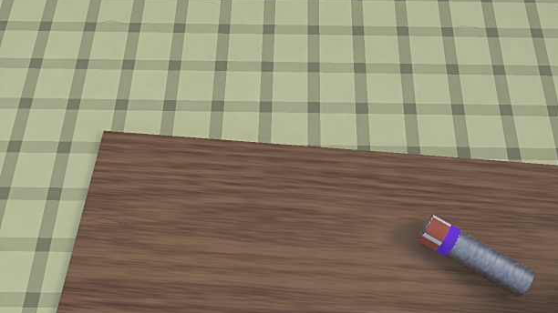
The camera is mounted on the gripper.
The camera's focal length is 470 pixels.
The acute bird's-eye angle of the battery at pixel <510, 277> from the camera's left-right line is 32 degrees.
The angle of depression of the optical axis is 65 degrees.
